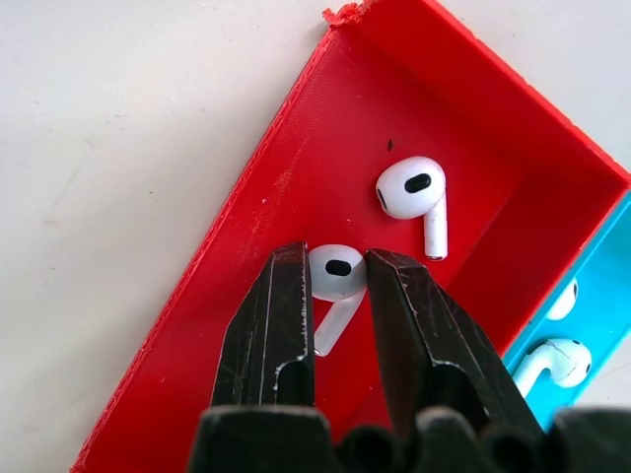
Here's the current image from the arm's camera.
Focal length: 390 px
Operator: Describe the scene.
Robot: A black gripper reaches into a red open box on a pale surface, with its jaws on either side of a white earbud. Another white earbud lies nearby in the same box. A blue container at the right holds more white earbud-like items.
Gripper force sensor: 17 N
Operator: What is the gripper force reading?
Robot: The gripper force sensor reads 17 N.
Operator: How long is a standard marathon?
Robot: About 42.2 kilometres.
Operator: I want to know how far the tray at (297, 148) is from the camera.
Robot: 4.0 in
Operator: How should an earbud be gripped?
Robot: Close the jaws gently around its rounded head, using light force so the shell isn't scratched or crushed.
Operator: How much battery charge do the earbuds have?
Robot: I can't tell their charge from a photo.
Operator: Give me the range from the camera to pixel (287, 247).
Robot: 4.1 in
